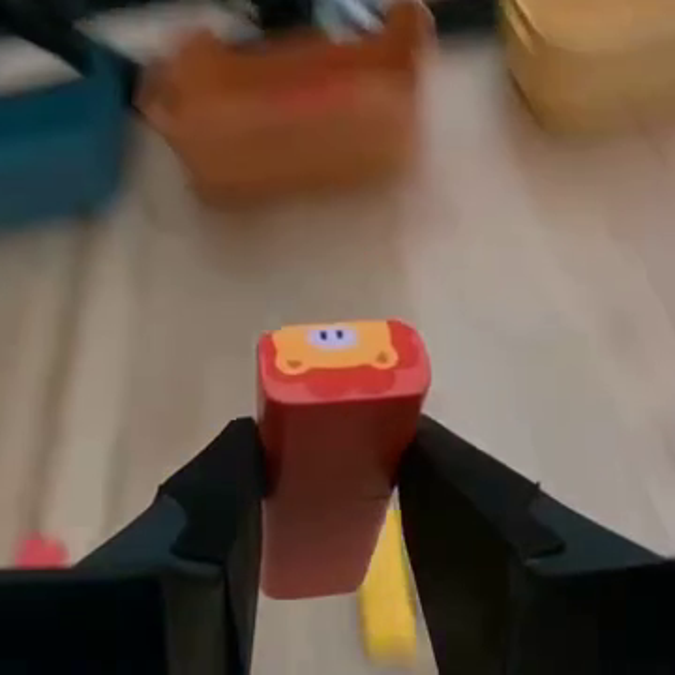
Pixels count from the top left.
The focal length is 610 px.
### Give me the range from the camera to the red block.
A) 4.9 cm
B) 9.2 cm
B) 9.2 cm

### Up or down in the image to point at the small sticker?
A) down
B) up
B) up

### Along the viewing direction, how far away is the small sticker?
A) 5.4 cm
B) 8.9 cm
B) 8.9 cm

